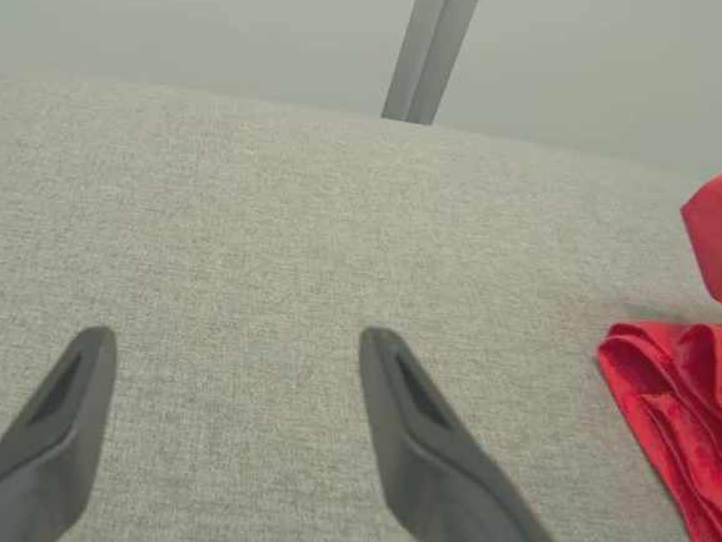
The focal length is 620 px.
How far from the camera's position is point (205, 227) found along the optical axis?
27.0cm

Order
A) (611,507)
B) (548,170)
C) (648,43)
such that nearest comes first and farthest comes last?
(611,507)
(548,170)
(648,43)

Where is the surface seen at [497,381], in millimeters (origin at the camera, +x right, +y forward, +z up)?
(49, 241, -41)

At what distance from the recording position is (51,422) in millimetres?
78

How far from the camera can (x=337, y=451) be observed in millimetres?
196

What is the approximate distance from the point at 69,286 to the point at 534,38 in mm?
658

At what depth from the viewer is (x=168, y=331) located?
0.702 feet

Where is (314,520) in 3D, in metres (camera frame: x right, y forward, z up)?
(-0.013, 0.176, -0.073)

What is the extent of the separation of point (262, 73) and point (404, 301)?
1.722 ft

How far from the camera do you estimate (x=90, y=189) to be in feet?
0.89

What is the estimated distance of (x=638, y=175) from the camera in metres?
0.45

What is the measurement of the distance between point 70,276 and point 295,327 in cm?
9.0

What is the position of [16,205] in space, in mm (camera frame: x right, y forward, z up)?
(-149, 247, 30)

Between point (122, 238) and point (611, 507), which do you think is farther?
point (122, 238)

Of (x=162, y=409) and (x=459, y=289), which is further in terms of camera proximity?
(x=459, y=289)

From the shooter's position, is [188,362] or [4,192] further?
[4,192]

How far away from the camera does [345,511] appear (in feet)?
0.59

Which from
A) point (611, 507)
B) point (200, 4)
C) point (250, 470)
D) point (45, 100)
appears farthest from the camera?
point (200, 4)

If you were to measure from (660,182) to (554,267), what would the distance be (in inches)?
6.82

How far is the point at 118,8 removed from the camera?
0.64 m

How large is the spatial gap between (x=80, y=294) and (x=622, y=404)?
0.674 feet

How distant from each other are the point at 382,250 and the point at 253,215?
0.06m

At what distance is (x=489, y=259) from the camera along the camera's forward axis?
306 millimetres
